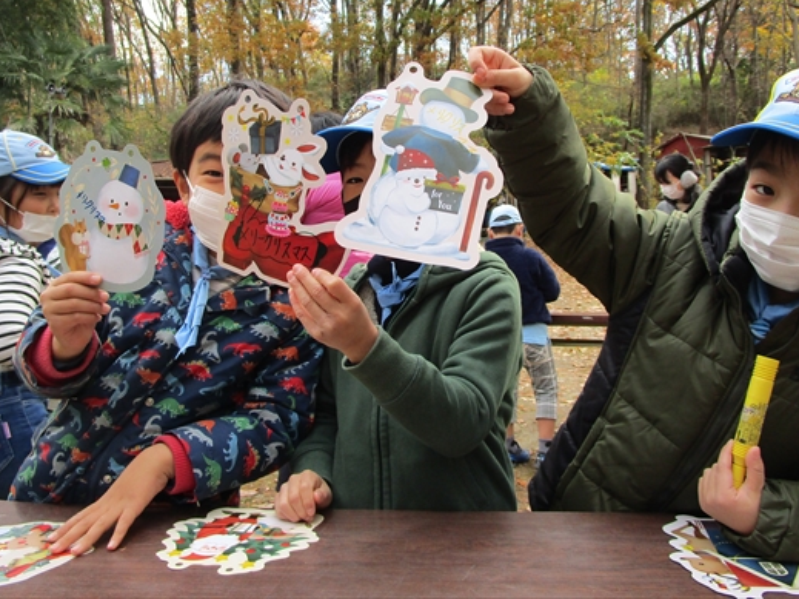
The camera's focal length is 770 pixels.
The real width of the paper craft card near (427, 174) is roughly 140 mm.
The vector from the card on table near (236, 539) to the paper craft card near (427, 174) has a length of 442 mm.
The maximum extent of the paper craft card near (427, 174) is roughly 210 mm.
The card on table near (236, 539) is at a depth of 824 mm.
